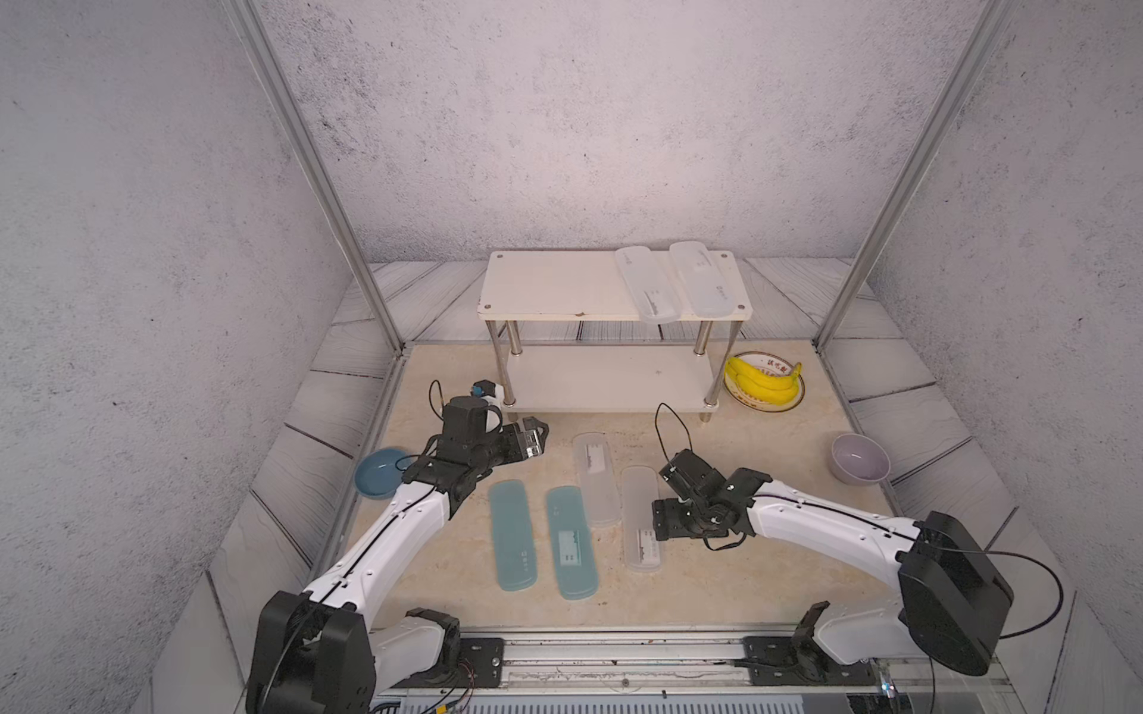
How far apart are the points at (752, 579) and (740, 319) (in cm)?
48.3
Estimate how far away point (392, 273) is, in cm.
110.6
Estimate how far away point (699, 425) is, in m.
1.067
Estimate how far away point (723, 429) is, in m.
1.065
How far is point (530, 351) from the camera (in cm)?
113.5
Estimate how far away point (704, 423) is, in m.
1.069
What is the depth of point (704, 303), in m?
0.816
